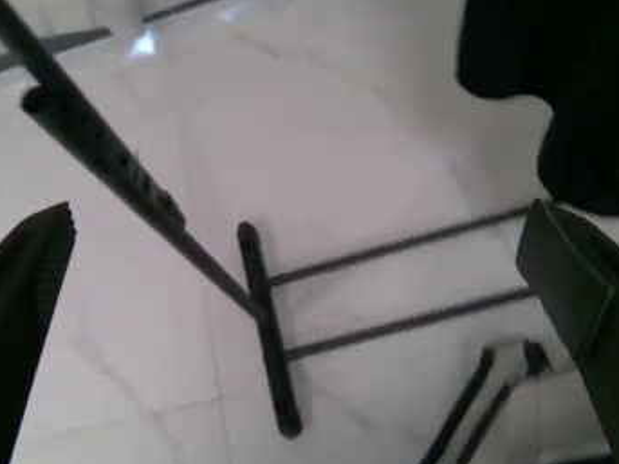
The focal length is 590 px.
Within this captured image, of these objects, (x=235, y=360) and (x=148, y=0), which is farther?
(x=148, y=0)

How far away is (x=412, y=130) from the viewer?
120.5 centimetres

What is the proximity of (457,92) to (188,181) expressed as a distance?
58.0cm

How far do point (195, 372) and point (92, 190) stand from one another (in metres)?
0.477

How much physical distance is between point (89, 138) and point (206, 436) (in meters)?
0.729

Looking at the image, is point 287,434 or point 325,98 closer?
point 287,434

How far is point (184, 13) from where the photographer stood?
138.8 cm

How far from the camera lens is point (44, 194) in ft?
4.166

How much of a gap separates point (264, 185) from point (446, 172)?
0.359m

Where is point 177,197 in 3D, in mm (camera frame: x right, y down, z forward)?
(-278, -72, 1226)

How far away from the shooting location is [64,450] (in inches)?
42.04

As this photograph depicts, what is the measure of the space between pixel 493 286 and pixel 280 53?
67.7 cm

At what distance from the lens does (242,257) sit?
1126 millimetres

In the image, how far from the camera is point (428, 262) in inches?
43.42

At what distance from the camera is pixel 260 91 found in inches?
50.93

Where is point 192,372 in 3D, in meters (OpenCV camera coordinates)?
(-0.220, 0.266, 1.089)

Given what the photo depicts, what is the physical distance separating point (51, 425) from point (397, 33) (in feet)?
3.527

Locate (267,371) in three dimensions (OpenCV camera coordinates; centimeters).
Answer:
(-7.3, 24.6, 103.2)

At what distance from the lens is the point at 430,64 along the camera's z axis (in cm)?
125.5

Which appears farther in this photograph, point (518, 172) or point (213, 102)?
point (213, 102)

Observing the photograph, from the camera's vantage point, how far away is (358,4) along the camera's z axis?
133.5 centimetres
